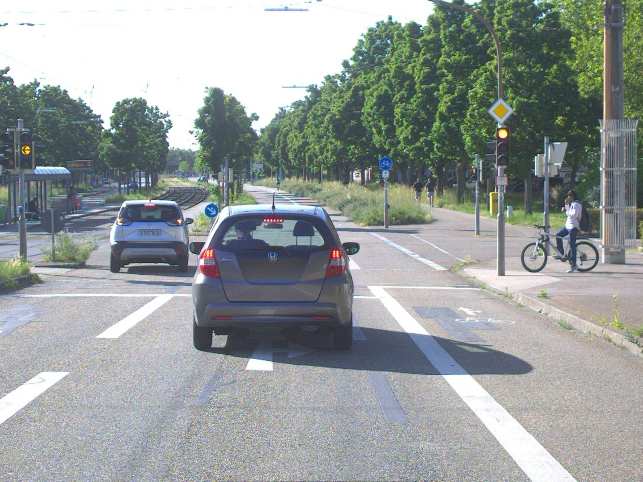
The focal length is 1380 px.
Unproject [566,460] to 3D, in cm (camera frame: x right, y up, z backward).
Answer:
(148, -132, -832)

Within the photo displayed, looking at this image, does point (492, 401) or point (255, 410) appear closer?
point (255, 410)

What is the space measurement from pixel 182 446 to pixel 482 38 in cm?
7033

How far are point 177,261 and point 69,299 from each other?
8.72 m

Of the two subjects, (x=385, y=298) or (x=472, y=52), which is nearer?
(x=385, y=298)

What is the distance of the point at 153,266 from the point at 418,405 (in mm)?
22494

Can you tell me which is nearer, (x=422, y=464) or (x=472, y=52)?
(x=422, y=464)

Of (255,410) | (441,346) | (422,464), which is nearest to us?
(422,464)

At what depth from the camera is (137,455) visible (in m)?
8.35

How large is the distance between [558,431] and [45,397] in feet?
13.2

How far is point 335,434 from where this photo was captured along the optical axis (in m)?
9.21

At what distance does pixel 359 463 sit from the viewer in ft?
26.8

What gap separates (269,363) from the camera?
13.1 m

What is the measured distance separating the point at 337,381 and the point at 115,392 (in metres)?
1.96

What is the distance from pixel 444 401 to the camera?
429 inches

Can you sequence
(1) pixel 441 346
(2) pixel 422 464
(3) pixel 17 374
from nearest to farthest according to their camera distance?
(2) pixel 422 464 → (3) pixel 17 374 → (1) pixel 441 346

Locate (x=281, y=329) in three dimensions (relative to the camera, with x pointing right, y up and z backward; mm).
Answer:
(-402, -875, -13765)

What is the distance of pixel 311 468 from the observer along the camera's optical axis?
26.0 feet

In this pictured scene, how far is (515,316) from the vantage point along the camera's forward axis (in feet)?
63.6

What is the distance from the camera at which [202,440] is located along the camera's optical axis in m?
8.77

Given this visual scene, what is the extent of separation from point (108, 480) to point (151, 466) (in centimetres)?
47

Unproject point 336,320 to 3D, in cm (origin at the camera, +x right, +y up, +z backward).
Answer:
(15, -79, -1382)

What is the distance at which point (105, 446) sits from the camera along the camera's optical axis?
8820 millimetres
